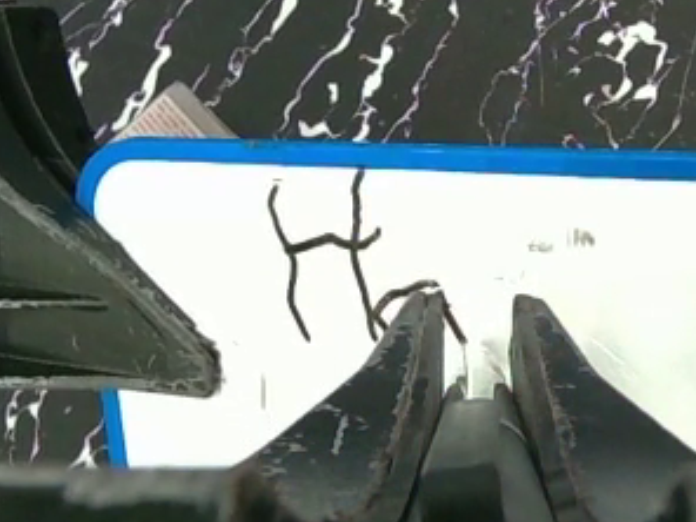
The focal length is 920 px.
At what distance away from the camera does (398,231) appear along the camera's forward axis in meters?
0.22

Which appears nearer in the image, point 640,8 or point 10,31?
point 10,31

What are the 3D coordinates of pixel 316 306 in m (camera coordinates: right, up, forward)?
(-0.007, -0.011, 0.234)

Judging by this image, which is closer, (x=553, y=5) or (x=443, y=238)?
(x=443, y=238)

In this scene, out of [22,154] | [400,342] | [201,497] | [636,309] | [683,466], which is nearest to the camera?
[201,497]

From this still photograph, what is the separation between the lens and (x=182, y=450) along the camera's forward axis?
10.48 inches

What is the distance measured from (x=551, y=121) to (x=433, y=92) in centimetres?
5.9

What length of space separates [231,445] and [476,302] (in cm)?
8.5

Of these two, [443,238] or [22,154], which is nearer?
[443,238]

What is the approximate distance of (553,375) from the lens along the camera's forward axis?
0.11m

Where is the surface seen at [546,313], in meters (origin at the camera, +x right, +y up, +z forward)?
(0.030, -0.008, 0.135)

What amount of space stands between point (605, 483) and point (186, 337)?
186 millimetres

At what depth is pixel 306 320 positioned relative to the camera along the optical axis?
0.24m

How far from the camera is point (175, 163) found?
24.3 centimetres

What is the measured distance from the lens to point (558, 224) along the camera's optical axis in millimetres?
198

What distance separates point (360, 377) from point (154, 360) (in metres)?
0.15

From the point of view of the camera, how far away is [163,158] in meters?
0.24

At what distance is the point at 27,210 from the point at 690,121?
9.55 inches

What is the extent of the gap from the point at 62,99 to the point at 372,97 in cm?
17.2

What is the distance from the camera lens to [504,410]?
0.11 m

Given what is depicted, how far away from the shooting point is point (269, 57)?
18.14 inches

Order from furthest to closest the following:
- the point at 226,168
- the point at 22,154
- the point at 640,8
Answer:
the point at 640,8
the point at 22,154
the point at 226,168

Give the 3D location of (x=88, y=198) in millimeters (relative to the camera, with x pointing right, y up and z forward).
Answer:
(-69, 17, 260)
